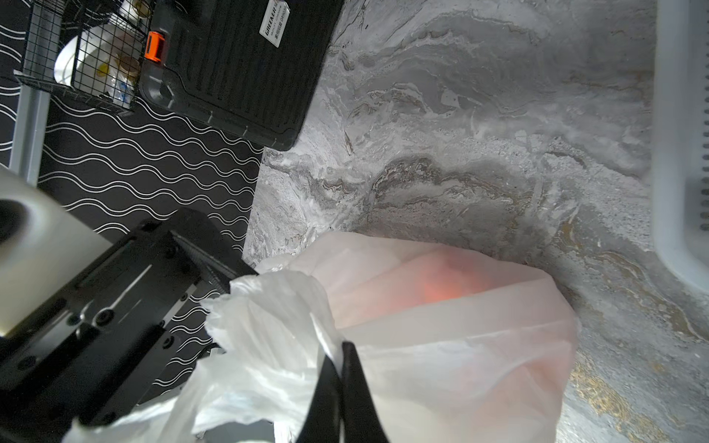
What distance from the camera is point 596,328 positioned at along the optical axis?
0.820 feet

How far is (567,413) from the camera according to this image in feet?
0.84

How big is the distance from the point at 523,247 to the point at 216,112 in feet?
1.62

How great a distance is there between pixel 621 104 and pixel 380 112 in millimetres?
295

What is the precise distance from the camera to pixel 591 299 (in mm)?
254

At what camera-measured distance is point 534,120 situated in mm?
299

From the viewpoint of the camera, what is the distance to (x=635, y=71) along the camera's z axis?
0.25 m

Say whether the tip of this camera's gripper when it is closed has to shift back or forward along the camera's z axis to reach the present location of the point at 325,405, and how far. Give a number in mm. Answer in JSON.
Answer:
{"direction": "back", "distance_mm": 30}

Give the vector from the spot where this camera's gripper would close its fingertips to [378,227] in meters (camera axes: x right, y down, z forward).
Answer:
(0.058, -0.035, 0.324)

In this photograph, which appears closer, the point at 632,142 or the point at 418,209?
the point at 632,142

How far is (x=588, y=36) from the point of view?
0.28m

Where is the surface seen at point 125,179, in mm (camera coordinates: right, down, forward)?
(-452, -71, 512)

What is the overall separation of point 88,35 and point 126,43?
4.9 cm

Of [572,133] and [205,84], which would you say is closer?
[572,133]

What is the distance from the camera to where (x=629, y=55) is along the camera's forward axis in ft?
0.84

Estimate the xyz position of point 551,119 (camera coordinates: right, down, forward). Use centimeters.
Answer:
(24.3, -10.7, 28.9)

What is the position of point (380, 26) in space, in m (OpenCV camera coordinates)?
(0.069, -0.329, 0.457)

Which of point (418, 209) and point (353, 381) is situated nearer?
point (353, 381)

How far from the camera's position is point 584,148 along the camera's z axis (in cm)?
26.9

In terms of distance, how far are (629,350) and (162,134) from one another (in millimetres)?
792

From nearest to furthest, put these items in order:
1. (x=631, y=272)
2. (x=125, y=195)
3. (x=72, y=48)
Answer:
(x=631, y=272) < (x=72, y=48) < (x=125, y=195)

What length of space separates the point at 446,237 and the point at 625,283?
0.565ft

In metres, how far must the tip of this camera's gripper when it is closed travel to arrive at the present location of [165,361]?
0.14

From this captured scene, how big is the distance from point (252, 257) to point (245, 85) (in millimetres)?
383

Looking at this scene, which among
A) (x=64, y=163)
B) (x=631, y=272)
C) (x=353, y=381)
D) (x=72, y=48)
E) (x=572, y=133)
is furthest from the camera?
(x=64, y=163)

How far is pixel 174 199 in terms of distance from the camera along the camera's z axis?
0.59 meters

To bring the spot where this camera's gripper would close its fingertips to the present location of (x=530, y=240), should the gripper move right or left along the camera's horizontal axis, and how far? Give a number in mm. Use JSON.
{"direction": "right", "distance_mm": 218}
